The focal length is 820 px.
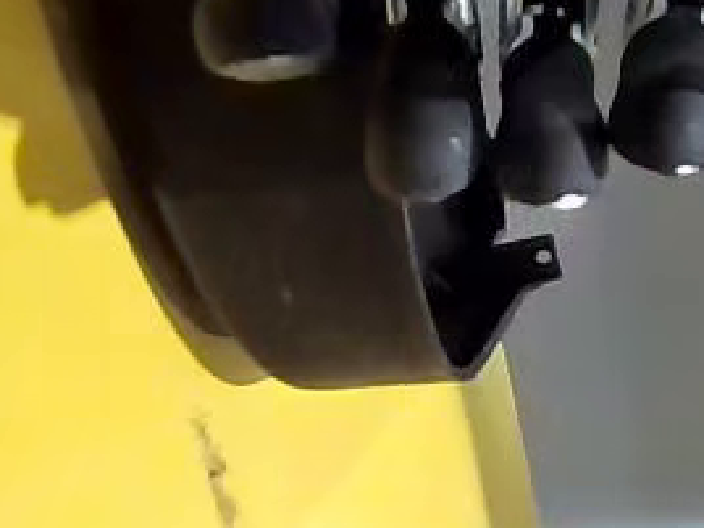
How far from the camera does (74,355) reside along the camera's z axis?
5.16 inches

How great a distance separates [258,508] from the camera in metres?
0.18

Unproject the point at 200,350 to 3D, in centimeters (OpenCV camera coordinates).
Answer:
(-2.9, 1.7, 16.6)

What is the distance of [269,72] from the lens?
0.11 m

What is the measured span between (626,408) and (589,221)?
0.596 ft

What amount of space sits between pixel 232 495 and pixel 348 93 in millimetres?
84

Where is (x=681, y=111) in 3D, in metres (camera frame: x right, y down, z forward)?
(0.041, -0.019, 0.098)

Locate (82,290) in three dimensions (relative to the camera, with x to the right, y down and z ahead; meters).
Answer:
(-0.041, 0.004, 0.136)

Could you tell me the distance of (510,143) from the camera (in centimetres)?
10.8

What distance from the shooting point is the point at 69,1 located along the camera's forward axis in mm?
145

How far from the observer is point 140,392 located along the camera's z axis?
0.15 metres

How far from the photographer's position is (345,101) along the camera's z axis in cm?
13.1

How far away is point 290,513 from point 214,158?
0.09 m

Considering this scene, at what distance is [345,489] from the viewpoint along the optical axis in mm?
227

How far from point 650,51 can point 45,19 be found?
0.09 m

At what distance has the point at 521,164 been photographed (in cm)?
10.7
